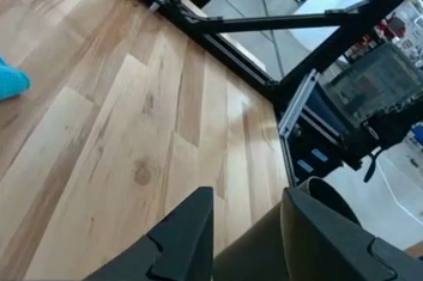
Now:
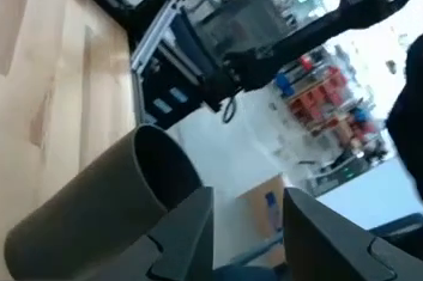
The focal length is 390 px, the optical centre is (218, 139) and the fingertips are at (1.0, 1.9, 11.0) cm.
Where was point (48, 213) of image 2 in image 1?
[234, 253]
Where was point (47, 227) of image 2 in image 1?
[234, 266]
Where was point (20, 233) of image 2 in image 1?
[216, 271]
